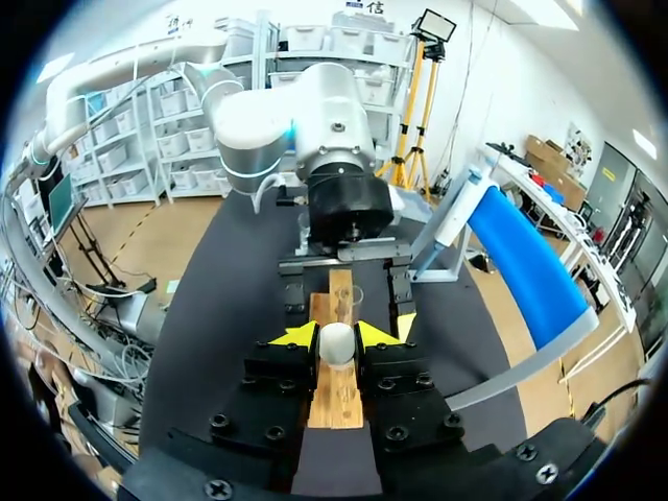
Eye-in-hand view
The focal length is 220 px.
### How far does the camera sit from the surface at x=481, y=192?
Estimated at 0.25 m.

### Please determine whether the surface at x=353, y=379 is closer to the camera than the surface at x=288, y=160.
yes

### The surface at x=207, y=395 is how far from the camera?
It's about 0.24 m away.

### Give me the range from the camera to the surface at x=421, y=137.
It's about 1.72 m away.

### Estimate depth: the surface at x=387, y=139.
Looks like 2.07 m.

### Depth to the surface at x=491, y=97, please.
Its depth is about 1.71 m.

### Estimate the distance that separates the surface at x=491, y=97 and the surface at x=288, y=160.
~2.51 m

### Find the real distance, not the image one, between the surface at x=421, y=137 and the surface at x=387, y=139.
Straight line: 0.44 m.

